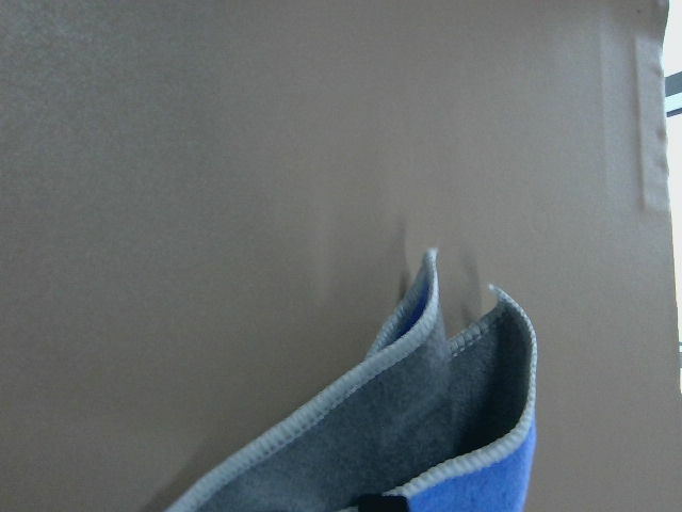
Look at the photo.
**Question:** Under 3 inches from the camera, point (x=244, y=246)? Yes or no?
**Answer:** no

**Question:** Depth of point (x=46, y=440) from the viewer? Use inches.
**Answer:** about 5.3 inches

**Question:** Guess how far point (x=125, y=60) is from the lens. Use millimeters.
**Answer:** about 152 millimeters

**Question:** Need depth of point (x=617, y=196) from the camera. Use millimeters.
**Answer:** about 276 millimeters

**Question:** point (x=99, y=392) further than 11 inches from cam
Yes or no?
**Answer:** no

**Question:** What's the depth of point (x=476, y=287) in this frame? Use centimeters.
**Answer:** about 21.8 centimeters

